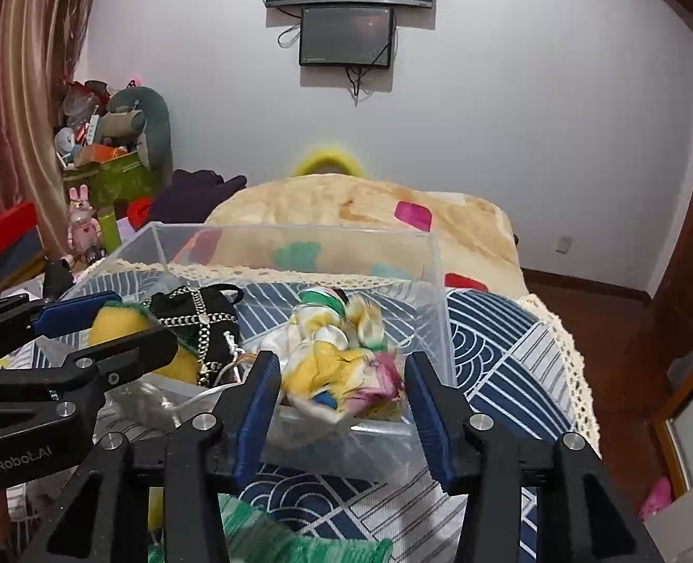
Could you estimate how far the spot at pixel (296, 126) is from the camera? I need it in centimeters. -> ~139.2 centimeters
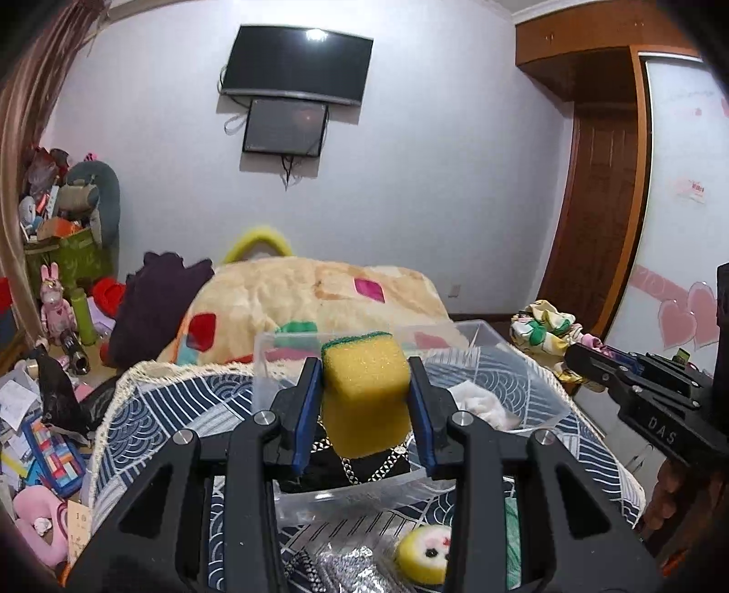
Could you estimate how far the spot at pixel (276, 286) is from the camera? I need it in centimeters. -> ~68.5 centimeters
